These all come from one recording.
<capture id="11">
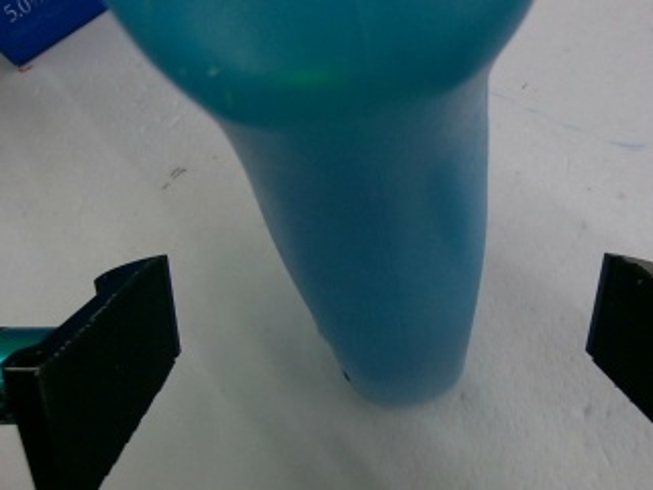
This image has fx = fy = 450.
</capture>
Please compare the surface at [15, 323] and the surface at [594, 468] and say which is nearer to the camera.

the surface at [594, 468]

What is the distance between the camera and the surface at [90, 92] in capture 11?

29.5cm

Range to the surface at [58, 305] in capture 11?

21.3cm

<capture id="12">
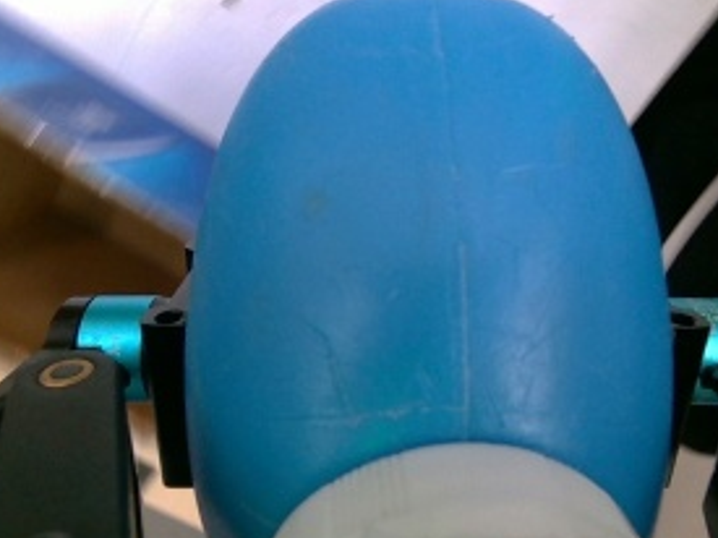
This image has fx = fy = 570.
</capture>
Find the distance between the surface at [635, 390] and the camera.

6.8cm

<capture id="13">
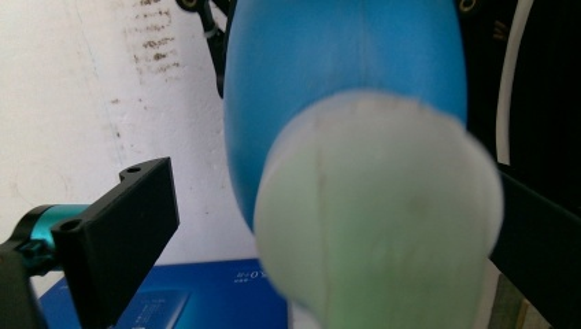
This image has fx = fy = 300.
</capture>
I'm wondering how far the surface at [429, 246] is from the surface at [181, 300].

26.9cm

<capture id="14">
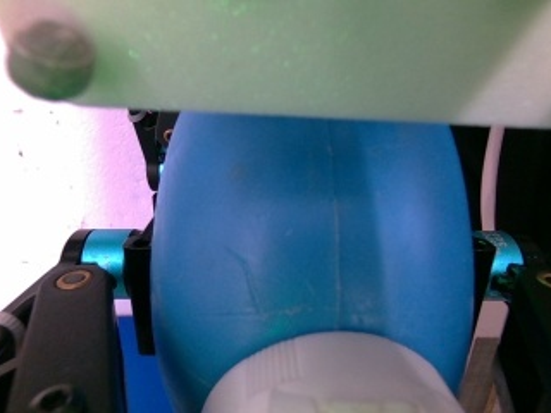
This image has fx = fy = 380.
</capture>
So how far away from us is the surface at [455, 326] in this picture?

6.9cm

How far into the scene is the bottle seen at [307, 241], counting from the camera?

6.4cm

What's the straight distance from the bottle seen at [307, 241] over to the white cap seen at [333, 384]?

2.2cm

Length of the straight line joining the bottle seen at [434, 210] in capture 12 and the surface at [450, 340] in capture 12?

1.5cm

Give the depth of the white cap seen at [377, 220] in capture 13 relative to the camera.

6.3cm

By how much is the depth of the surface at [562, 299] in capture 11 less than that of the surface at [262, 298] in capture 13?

10.2cm

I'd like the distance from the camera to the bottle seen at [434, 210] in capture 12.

6.7cm

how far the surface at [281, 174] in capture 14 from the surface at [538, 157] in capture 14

37.7cm

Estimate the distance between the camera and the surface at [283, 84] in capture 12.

7.6cm

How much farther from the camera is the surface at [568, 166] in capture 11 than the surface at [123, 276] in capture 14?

11.2cm

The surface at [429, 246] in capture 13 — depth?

6.5cm

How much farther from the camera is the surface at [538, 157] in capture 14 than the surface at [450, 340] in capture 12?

28.9cm

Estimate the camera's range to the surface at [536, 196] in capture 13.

7.2cm

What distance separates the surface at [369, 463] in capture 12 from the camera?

6.1cm

